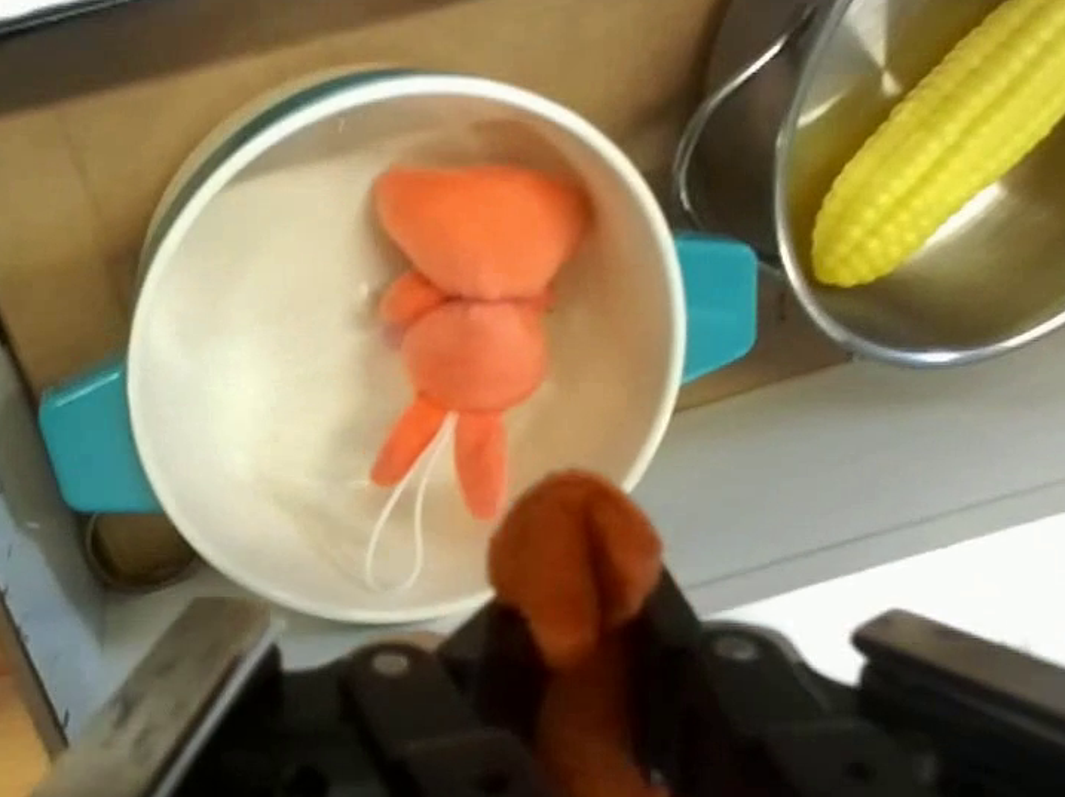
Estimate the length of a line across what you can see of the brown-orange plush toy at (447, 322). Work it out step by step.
Real span ≈ 8.0 cm
Opposite edges: (403, 479), (491, 166)
Span in the image = √((491 − 403)² + (479 − 166)²) = 325 px
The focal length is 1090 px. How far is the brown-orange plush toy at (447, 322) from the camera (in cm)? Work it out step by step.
Distance from the camera = focal length × real span / span in the image = 1090 × 8.0 / 325 = 26.8 cm
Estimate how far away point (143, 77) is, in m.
0.258
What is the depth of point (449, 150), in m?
0.252
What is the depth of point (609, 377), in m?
0.264
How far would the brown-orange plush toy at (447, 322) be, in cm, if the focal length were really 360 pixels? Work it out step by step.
Distance from the camera = focal length × real span / span in the image = 360 × 8.0 / 325 = 8.9 cm
